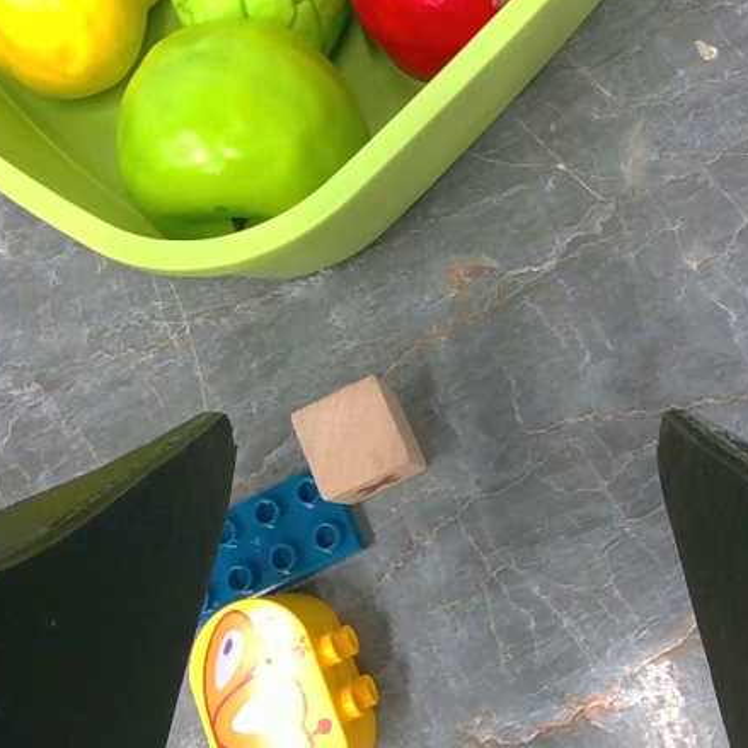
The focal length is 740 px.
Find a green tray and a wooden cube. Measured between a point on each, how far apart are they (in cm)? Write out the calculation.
Green tray: pixel (26, 164), depth ~ 22.8 cm
Wooden cube: pixel (351, 428), depth ~ 22.8 cm
Difference across the image ~ 13.1 cm
Depth difference = 22.8 - 22.8 = 0.0 cm
Total distance = sqrt(difference across the image**2 + depth difference**2) = sqrt(13.1**2 + 0.0**2) = 13.1 cm
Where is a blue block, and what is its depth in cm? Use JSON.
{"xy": [292, 534], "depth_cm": 24.3}
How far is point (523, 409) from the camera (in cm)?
25.2
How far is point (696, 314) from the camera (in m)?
0.251
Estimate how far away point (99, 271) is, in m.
0.292
